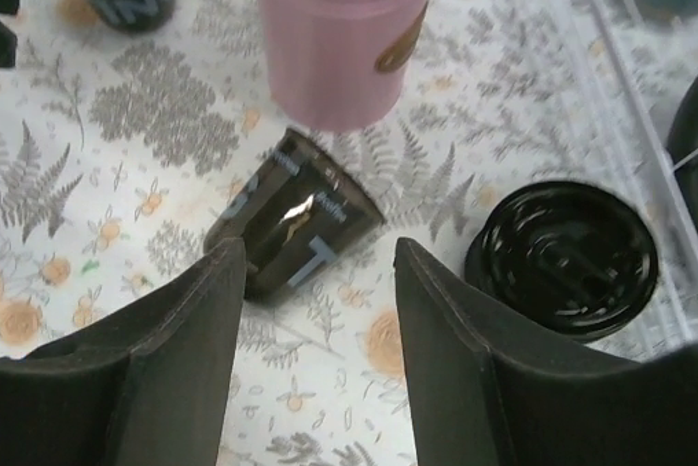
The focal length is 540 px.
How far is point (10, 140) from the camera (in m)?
0.403
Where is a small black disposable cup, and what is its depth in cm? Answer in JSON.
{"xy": [562, 250], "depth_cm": 30.1}
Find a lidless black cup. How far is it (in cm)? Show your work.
Position in the image: (300, 211)
Edge pixels: (252, 178), (324, 266)
Size in the image = √((324 - 252)² + (266 - 178)²) = 114 px
Actual size ≈ 6.7 cm
Distance = focal length · actual size / size in the image = 540 · 6.7 / 114 = 31.7 cm
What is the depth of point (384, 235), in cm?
37.9
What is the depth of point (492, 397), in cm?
6.4
